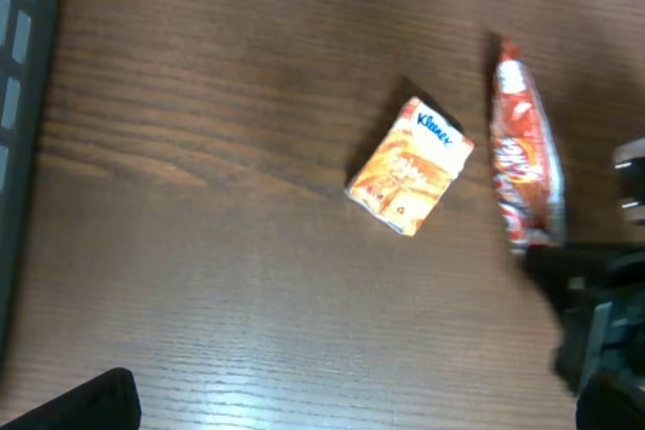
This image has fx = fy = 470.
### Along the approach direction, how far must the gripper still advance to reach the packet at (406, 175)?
0.205 metres

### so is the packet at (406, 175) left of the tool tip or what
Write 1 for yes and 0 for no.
0

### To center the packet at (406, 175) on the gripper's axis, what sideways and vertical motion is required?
right: 0.031 metres and down: 0.022 metres

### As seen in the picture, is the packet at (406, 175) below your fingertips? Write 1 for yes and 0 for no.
0

